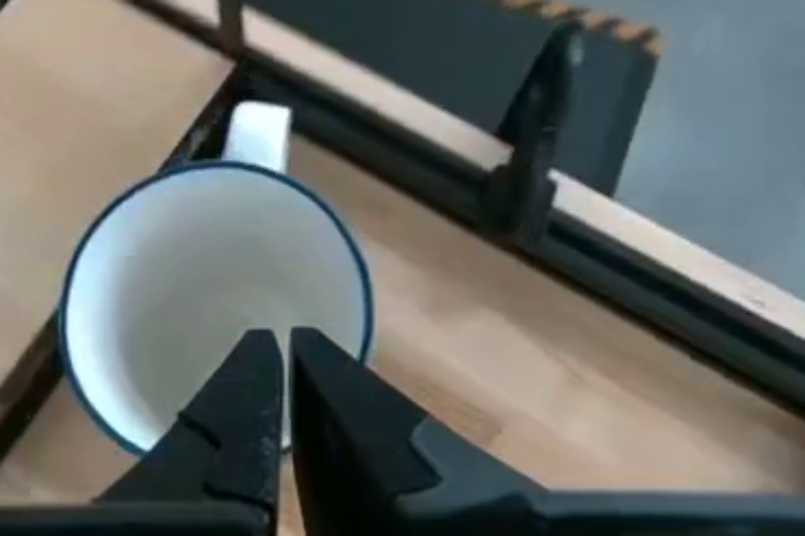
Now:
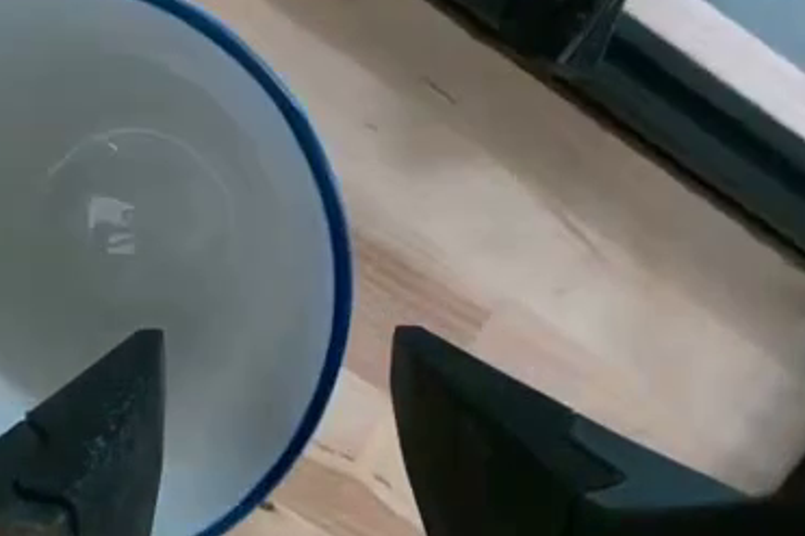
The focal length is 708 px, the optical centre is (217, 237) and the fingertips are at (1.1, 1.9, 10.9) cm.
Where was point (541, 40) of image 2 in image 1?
[502, 225]
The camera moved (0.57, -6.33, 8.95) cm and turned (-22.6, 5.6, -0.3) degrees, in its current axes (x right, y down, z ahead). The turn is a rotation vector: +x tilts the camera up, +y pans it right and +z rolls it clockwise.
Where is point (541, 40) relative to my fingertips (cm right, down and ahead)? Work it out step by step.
Same point in image 1: (502, 225)
Lens distortion: small
Without the rotation = (502, 225) rotated by (22.6, -5.6, 0.3) degrees = (446, -65)
Parallax in y = -65 − 40 = -105 px
Pixels from centre = -65 − 237 = -302 px
Depth = (focal length × move down − pixels from centre × move ahead) / parallax = (708 × (-6.33) − (-302) × 8.95) / (-105) = (-4481.64 − (-2702.9)) / (-105) = -1778.74 / (-105) = 16.9 cm
Right of the camera = (x − centre x) × depth / focal length = (541 − 217) × 16.9 / 708 = 7.7 cm
Down from the camera = (y − centre y) × depth / focal length = (40 − 237) × 16.9 / 708 = -4.7 cm
From the fingertips = (right, down, depth) − fingertips = (7.7, -4.7, 16.9) − (1.1, 1.9, 10.9) = (6.6, -6.6, 6.0) cm
Between the fingers? no
